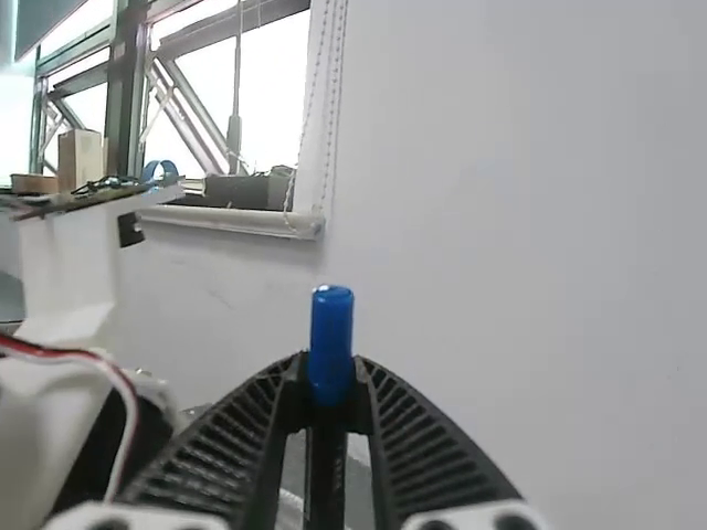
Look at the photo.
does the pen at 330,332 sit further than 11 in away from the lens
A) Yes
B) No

B

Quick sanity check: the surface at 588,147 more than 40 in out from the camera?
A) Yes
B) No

B

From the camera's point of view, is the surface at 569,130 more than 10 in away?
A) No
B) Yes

B

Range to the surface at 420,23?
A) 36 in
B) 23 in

B

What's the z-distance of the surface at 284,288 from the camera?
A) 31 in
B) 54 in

A

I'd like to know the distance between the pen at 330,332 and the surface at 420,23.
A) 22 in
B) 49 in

A

